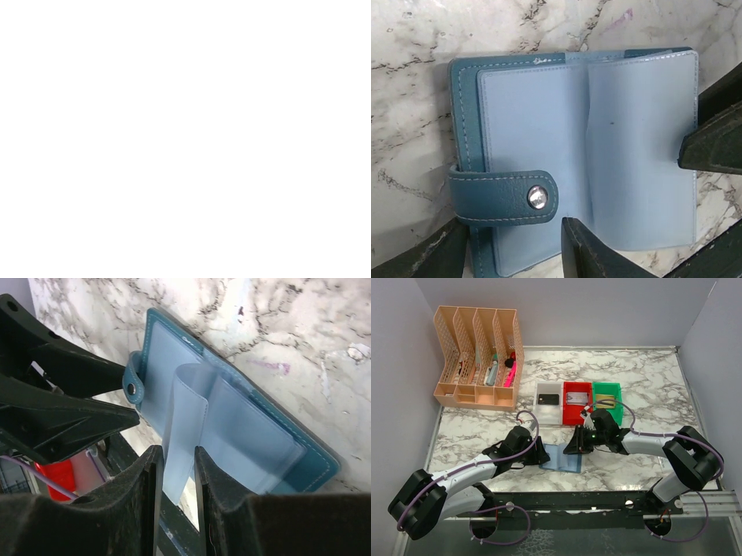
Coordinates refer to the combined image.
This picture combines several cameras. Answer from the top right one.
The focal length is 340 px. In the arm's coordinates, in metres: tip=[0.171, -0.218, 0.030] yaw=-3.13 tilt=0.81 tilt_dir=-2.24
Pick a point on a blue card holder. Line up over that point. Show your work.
Blue card holder: at (533, 99)
Where the gripper would land: (506, 219)
Error right in the image ≈ 0.014 m
Error up in the image ≈ 0.053 m
Image right, in the arm's axes = (cos(yaw), sin(yaw)) = (cos(-3.13), sin(-3.13)) = (-1.000, -0.012)
Image up, in the arm's axes = (-sin(yaw), cos(yaw)) = (0.012, -1.000)
Move = error right × image right + error up × image up = 0.014 × (-1.000, -0.012) + 0.053 × (0.012, -1.000) = (-0.013, -0.053) m
Target = tip + move = (0.171, -0.218) + (-0.013, -0.053) = (0.158, -0.271) m
Distance to move = √((-0.013)² + (-0.053)²) = 0.055 m
Already lined up (within 0.02 m)? 0.055 ≥ 0.02, so no
